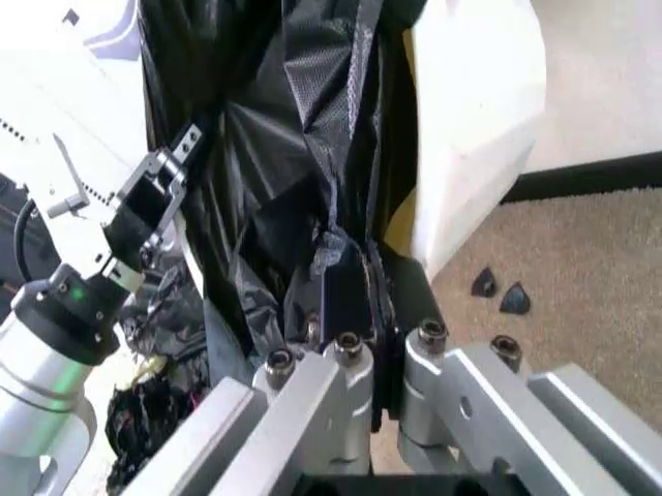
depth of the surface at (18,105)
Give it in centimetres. Estimated at 95.7 cm.
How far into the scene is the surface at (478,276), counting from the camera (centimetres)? I'd estimate 63.6 cm.
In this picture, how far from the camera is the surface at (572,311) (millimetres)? Estimated at 518 mm.
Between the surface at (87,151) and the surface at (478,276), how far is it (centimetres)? Around 117.3 cm.
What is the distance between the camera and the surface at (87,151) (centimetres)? Depth: 106.7 cm.
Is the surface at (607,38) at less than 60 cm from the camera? yes
